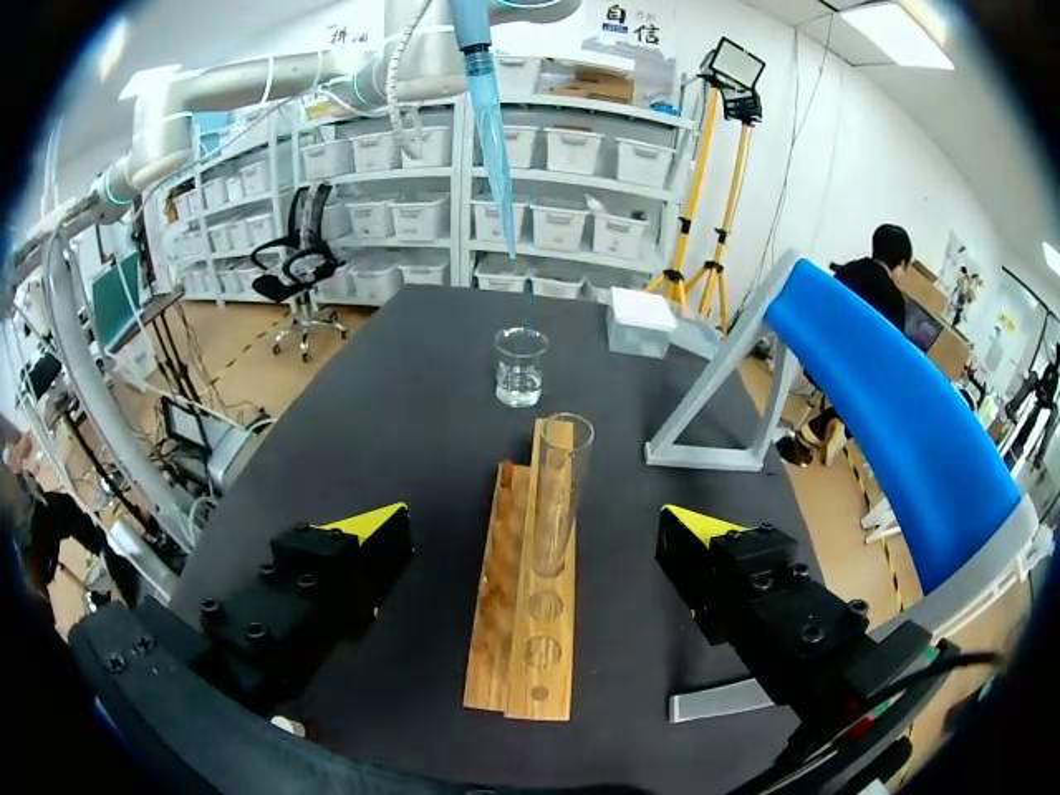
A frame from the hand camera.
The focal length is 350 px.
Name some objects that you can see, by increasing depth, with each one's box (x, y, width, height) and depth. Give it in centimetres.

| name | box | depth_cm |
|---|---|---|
| glass beaker | [495, 326, 53, 81] | 43.1 |
| white storage bin | [606, 288, 71, 71] | 53.7 |
| white storage bin | [616, 137, 60, 50] | 142.0 |
| white storage bin | [504, 126, 34, 43] | 142.1 |
| white storage bin | [545, 128, 60, 48] | 143.2 |
| white storage bin | [301, 137, 53, 44] | 145.9 |
| white storage bin | [401, 128, 51, 41] | 146.7 |
| white storage bin | [353, 132, 46, 40] | 147.6 |
| black office chair | [250, 184, 98, 177] | 158.3 |
| white storage bin | [532, 200, 58, 52] | 164.2 |
| white storage bin | [593, 214, 55, 44] | 167.3 |
| white storage bin | [472, 197, 55, 45] | 168.0 |
| white storage bin | [391, 195, 56, 47] | 168.4 |
| white storage bin | [348, 199, 46, 39] | 171.4 |
| white storage bin | [399, 252, 51, 35] | 193.9 |
| white storage bin | [530, 262, 55, 38] | 199.7 |
| white storage bin | [475, 255, 55, 38] | 199.9 |

